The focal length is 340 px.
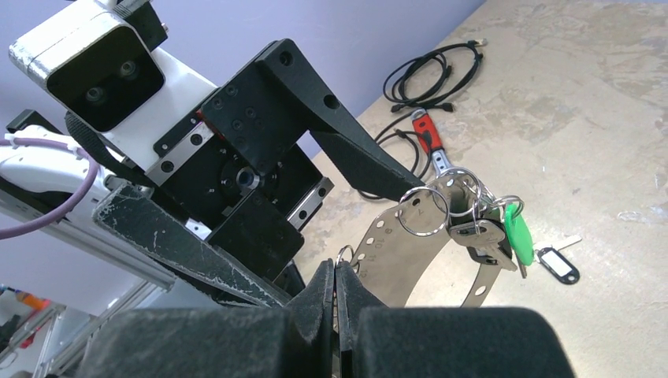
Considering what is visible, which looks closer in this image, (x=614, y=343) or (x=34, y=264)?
(x=614, y=343)

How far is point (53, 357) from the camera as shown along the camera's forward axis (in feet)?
3.367

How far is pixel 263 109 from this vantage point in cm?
18.5

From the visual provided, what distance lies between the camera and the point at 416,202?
155mm

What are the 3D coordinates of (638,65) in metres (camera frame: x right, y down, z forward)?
(0.415, -0.178, 0.471)

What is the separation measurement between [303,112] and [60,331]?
4.520 ft

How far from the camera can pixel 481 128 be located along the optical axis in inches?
22.10

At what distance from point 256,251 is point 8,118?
630mm

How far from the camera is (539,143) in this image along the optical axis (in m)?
0.485

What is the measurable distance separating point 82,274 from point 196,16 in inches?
30.74

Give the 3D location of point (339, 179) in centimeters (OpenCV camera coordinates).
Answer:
(-0.3, -2.8, 69.6)

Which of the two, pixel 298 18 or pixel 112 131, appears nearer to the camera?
pixel 112 131

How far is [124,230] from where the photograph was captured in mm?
146

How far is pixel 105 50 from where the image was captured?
137mm

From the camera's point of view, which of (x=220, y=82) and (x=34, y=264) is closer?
(x=220, y=82)

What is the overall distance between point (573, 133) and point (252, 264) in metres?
0.476

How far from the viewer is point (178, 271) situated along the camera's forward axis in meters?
0.152
